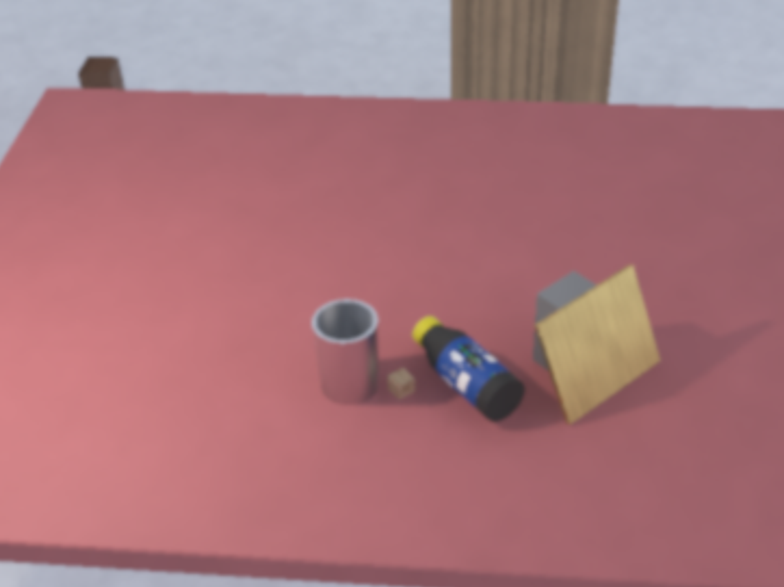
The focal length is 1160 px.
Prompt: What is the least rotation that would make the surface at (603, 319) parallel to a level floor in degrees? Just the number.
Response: 62

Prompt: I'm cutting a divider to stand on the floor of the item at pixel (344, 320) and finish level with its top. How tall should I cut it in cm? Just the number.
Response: 7.3

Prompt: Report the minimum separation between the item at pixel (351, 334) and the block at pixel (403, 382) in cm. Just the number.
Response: 0.8

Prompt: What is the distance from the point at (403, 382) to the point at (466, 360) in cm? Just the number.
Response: 6.4

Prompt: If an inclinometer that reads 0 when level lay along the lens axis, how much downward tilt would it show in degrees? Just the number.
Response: 40

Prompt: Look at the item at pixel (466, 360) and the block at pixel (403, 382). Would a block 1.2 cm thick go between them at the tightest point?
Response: Yes.

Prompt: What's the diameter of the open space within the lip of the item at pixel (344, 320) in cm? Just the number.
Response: 5.3

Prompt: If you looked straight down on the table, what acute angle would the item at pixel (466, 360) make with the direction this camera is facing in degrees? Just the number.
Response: 34

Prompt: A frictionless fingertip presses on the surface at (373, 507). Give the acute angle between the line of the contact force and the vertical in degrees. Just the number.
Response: 0

